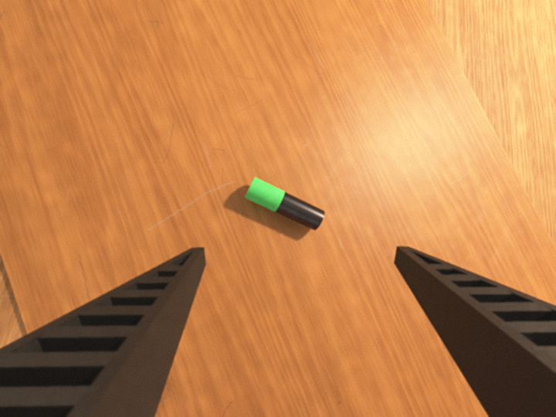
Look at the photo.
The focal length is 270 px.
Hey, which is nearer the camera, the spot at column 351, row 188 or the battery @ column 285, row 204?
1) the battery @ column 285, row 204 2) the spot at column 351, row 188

1) the battery @ column 285, row 204

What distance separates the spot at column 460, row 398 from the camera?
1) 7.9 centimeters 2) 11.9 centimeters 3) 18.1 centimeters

3) 18.1 centimeters

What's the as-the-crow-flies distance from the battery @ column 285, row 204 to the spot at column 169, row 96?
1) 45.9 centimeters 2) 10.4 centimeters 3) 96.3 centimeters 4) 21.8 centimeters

2) 10.4 centimeters

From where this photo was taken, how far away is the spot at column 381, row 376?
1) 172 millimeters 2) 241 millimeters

1) 172 millimeters

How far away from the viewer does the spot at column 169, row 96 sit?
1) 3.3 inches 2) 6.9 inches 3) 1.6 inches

2) 6.9 inches

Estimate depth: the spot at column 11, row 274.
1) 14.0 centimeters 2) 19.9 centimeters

1) 14.0 centimeters

